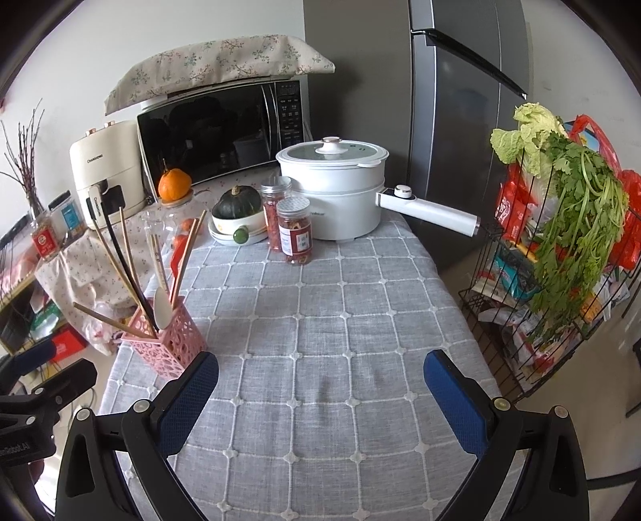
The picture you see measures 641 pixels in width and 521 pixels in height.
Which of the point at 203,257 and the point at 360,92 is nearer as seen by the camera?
the point at 203,257

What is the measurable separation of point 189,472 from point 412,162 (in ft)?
2.484

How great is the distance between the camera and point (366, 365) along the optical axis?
0.308 meters

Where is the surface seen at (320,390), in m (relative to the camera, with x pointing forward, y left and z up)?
(0.284, 0.003, -0.133)

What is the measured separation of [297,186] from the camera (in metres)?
0.435

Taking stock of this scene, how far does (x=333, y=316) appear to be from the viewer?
1.229ft

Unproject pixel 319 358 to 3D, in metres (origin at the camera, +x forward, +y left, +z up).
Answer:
(0.320, 0.004, -0.103)

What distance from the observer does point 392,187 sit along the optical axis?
0.664 metres

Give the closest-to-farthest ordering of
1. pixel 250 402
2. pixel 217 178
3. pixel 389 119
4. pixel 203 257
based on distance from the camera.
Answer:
pixel 250 402 < pixel 203 257 < pixel 389 119 < pixel 217 178

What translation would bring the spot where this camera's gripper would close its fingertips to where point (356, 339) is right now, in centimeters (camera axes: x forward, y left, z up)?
(21.0, -4.7, -4.5)

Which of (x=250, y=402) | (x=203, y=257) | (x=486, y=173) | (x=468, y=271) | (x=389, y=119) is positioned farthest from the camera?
(x=468, y=271)

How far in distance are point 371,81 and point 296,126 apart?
0.263 meters

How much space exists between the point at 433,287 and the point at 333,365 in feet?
0.742

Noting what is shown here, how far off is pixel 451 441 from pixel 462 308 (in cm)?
38.6

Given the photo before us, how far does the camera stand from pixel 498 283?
0.402m

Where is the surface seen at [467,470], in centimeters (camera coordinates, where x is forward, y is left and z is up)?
(17.9, -16.2, -21.2)

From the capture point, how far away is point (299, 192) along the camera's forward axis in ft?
1.438

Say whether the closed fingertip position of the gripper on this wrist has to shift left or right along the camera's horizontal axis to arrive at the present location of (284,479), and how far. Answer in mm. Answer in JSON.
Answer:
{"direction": "left", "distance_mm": 42}

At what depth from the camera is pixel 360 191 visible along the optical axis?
0.437 metres

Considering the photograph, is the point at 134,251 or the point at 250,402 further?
the point at 134,251

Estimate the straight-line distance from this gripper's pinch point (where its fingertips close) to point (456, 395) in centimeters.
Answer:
7.3

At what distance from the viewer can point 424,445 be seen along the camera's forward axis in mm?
216

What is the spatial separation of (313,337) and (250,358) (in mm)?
94

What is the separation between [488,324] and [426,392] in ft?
0.965

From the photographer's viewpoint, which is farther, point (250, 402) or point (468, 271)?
point (468, 271)

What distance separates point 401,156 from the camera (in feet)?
1.905

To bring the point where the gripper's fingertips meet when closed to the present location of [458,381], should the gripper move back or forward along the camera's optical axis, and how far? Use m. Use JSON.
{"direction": "back", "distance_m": 0.050}
